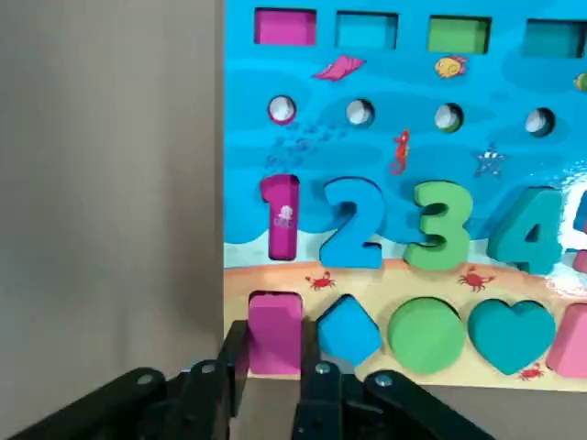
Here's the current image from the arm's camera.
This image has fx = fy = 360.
* **proximity winner the spot at (18, 348) vs the spot at (377, 20):** spot at (377, 20)
* **estimated depth of the spot at (355, 185) (metres):** 0.161
* **the spot at (280, 119) distance to camera (metres):** 0.161
* **the spot at (440, 368) distance to camera (metres):** 0.174
* **the spot at (326, 324) camera depth (metres):** 0.171
* **the spot at (112, 189) distance to camera (metres):** 0.169
